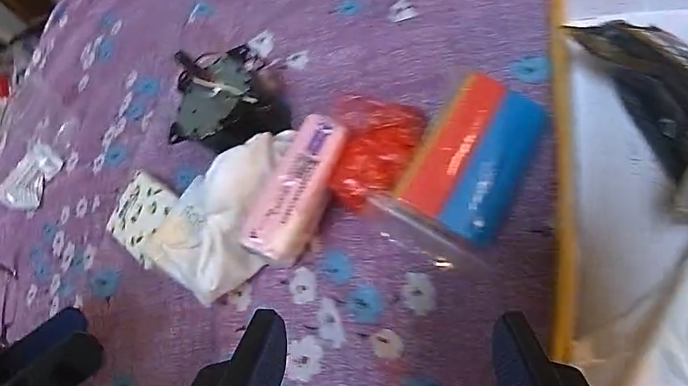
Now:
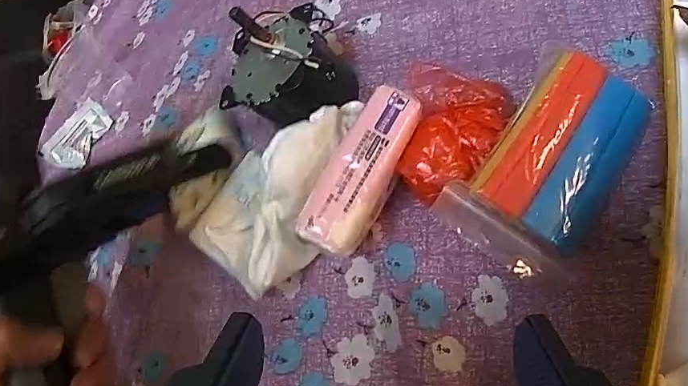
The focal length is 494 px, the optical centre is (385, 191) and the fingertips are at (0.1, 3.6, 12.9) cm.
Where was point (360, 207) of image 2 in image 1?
[296, 219]
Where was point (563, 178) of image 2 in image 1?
[474, 182]
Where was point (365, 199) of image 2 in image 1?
[300, 212]
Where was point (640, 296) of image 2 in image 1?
[550, 278]
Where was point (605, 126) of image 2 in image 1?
[509, 135]
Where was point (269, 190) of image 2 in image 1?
[211, 205]
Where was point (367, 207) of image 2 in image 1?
[303, 220]
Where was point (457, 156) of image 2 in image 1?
[380, 171]
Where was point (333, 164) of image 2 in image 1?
[269, 183]
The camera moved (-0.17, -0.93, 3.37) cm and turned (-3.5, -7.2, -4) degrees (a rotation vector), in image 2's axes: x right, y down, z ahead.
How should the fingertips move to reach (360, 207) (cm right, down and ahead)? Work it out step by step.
Match in image 1: (296, 219)
Lens distortion: small
With the camera's turn undone = (296, 219) rotated by (3.5, 7.2, 4) degrees = (358, 185)
Parallax in y = 185 - 207 = -22 px
Pixels from centre = 185 - 191 = -6 px
Depth = (focal length · move down - pixels from centre · move ahead) / parallax = (494 · (-0.93) - (-6) · 3.37) / (-22) = (-459.42 - (-20.22)) / (-22) = -439.2 / (-22) = 20.0 cm
Right of the camera = (x - centre x) · depth / focal length = (360 - 385) · 20.0 / 494 = -1.0 cm
Down from the camera = (y - centre y) · depth / focal length = (207 - 191) · 20.0 / 494 = 0.6 cm
From the fingertips = (right, down, depth) - fingertips = (-1.0, 0.6, 20.0) - (0.1, 3.6, 12.9) = (-1.1, -3.0, 7.1) cm
Between the fingers? no
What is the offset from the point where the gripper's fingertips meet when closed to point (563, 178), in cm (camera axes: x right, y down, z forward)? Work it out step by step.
Match in image 1: (474, 182)
Lens distortion: too large to triangulate
Estimated depth ≈ 19.2 cm
Right of the camera ≈ 7.2 cm
Down from the camera ≈ -0.5 cm
From the fingertips = (right, down, depth) - fingertips = (7.2, -0.5, 19.2) - (0.1, 3.6, 12.9) = (7.1, -4.1, 6.3) cm
Between the fingers? no
